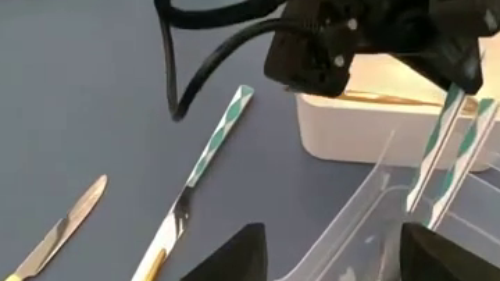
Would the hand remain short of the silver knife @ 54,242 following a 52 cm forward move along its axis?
no
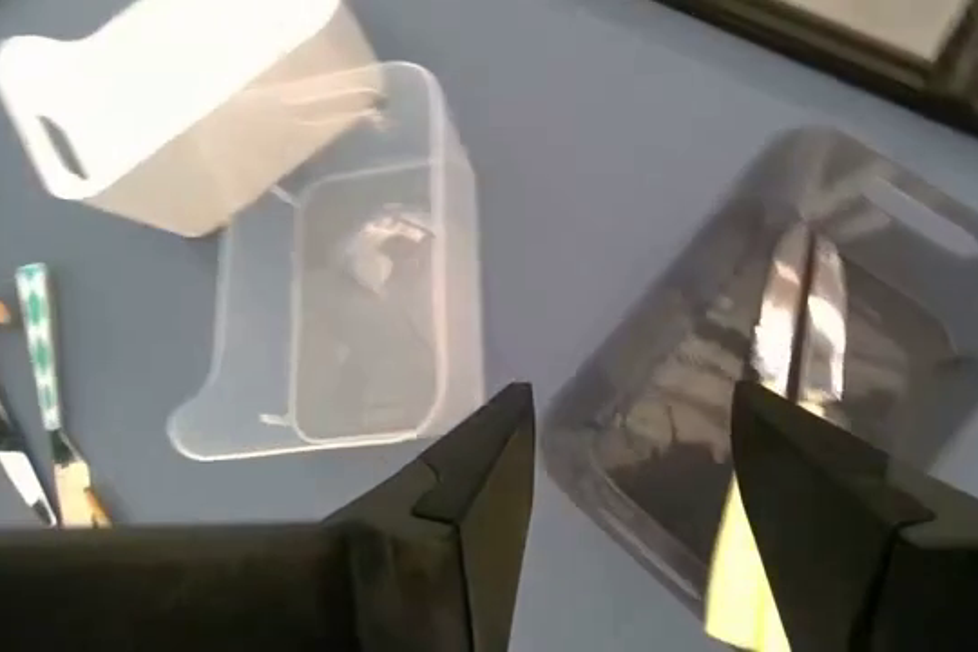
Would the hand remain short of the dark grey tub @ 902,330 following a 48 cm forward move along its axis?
no
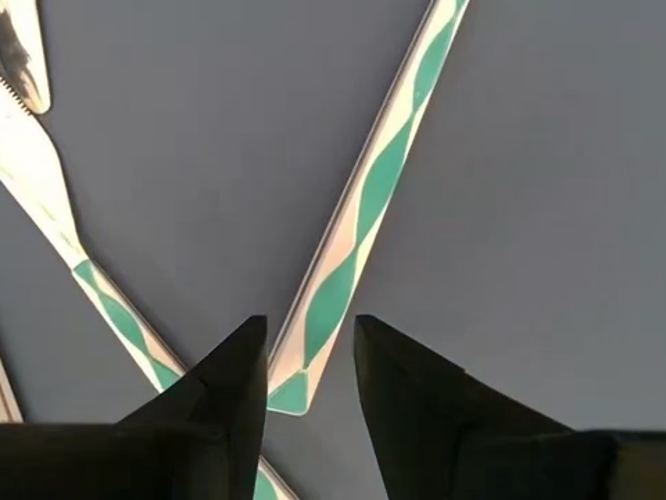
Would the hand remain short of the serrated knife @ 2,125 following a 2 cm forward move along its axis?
yes
